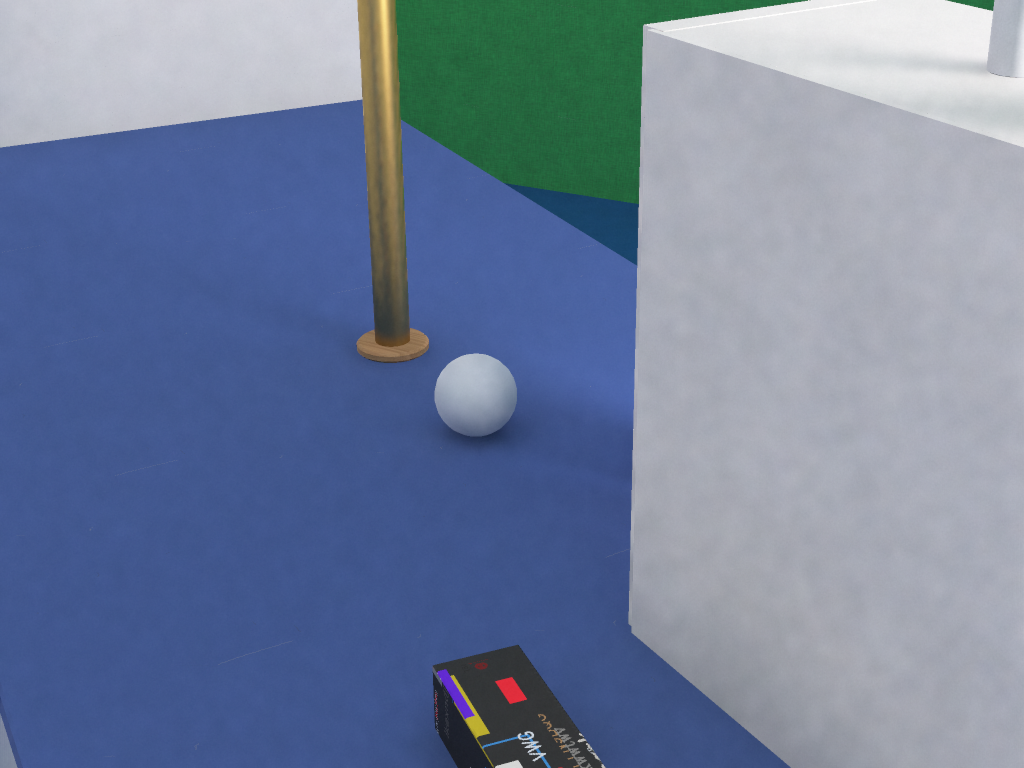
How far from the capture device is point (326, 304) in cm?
128.7

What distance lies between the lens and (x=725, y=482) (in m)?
0.74

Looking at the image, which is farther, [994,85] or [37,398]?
[37,398]

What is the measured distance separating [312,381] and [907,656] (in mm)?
601

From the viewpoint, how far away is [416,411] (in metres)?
1.10

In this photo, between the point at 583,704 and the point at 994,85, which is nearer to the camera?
the point at 994,85

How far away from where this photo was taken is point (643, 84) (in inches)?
28.63

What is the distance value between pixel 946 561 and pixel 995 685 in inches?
2.02

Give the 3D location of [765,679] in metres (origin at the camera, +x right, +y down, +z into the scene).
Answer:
(0.122, 0.143, 0.746)

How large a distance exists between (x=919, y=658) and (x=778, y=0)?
3.40m

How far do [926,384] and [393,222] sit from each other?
60.8 centimetres

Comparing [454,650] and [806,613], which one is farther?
[454,650]

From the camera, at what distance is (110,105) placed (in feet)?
5.75

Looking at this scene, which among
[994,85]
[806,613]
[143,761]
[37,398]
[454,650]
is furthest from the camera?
[37,398]

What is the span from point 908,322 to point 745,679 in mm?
235

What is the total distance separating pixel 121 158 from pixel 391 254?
0.63m

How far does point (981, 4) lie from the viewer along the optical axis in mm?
3605

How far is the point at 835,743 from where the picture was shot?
2.325 feet

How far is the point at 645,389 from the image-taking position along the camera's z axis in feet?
2.56

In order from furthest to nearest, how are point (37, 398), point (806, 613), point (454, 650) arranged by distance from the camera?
1. point (37, 398)
2. point (454, 650)
3. point (806, 613)

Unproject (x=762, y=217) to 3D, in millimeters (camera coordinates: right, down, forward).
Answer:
(108, -72, 667)

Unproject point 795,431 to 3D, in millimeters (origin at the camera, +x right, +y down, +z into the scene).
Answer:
(125, 21, 682)

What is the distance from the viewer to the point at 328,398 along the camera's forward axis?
1123 millimetres
